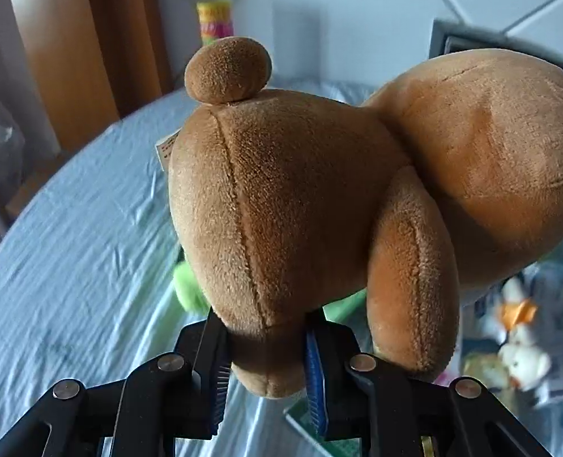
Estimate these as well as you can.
How much depth separates pixel (38,277) from pixel (180,41)?
Options: 0.370 m | 0.656 m
0.370 m
depth check: pixel (86,225) beyond pixel (227,112)?
Options: No | Yes
Yes
What's the as-the-crow-flies distance from pixel (351,245) to pixel (180,41)?
Options: 0.440 m | 0.845 m
0.845 m
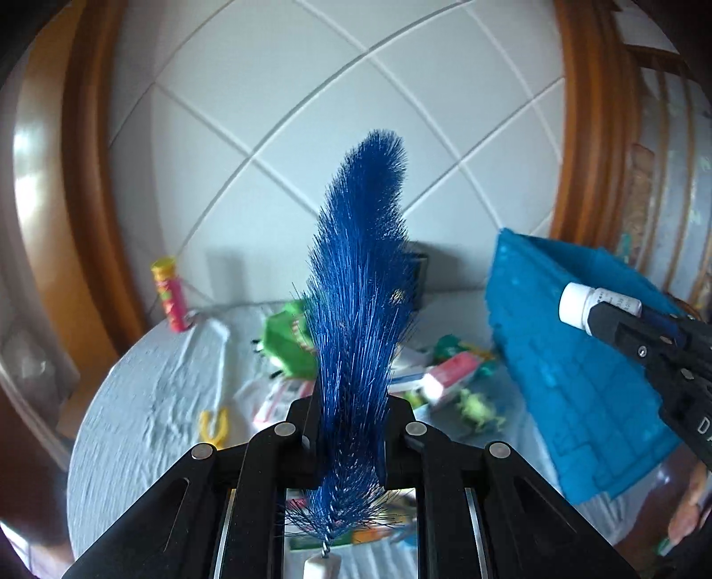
How much depth separates pixel (317,448) from pixel (438,325)?
Options: 0.198 m | 0.295 m | 0.441 m | 0.658 m
0.658 m
depth check: pixel (231,116) beyond pixel (254,240)?
Options: No | Yes
No
What's the as-the-crow-flies distance from pixel (485,386) to pixel (223,97)?
Options: 0.944 m | 0.631 m
0.944 m
